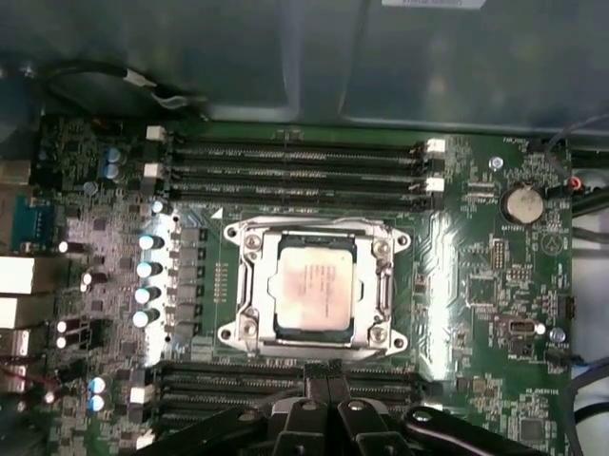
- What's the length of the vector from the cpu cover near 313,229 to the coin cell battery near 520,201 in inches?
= 4.5
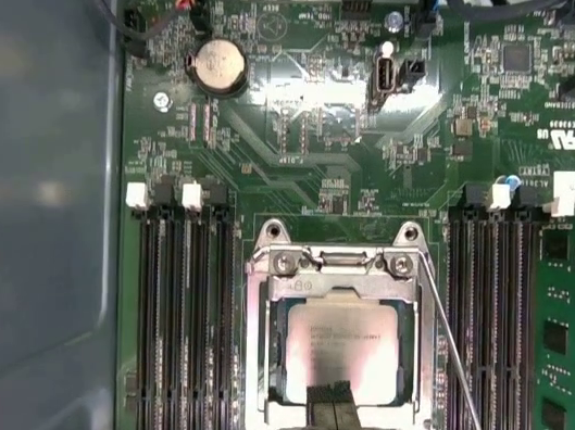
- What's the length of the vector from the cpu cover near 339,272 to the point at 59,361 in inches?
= 4.0
